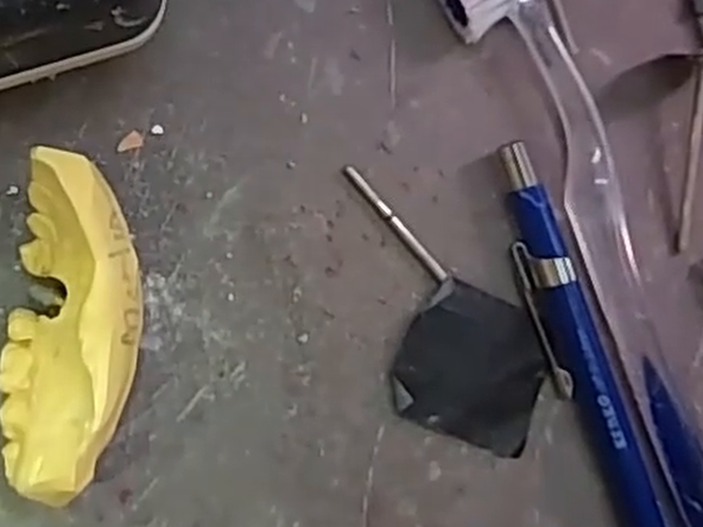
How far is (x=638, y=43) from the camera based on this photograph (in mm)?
212

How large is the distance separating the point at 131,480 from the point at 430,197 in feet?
0.302

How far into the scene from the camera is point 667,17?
0.215 metres

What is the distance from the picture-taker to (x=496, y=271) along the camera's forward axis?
0.205m

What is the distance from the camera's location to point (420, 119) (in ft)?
0.654

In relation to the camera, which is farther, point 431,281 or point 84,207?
point 431,281

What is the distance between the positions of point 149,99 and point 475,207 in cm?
7.9

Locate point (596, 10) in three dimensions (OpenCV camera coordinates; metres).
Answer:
(0.057, -0.060, 0.211)

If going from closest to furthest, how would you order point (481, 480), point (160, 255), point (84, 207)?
point (84, 207) < point (160, 255) < point (481, 480)

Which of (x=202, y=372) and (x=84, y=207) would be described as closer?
(x=84, y=207)

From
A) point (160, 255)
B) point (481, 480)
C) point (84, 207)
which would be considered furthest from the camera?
point (481, 480)

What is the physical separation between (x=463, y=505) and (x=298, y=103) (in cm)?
9.9

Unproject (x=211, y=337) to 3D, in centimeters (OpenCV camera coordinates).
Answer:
(-3.1, 1.6, 18.8)

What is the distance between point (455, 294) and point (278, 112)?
0.057 metres

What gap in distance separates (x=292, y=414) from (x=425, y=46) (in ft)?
0.292

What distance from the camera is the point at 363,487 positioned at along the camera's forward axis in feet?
0.652

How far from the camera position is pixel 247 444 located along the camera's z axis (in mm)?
192

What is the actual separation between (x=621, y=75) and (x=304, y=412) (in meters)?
0.109

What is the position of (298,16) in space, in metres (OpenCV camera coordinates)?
(-0.012, -0.056, 0.191)

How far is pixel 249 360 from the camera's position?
191mm

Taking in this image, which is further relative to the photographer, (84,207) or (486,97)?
(486,97)

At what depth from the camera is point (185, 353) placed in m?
0.187

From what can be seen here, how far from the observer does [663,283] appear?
216mm
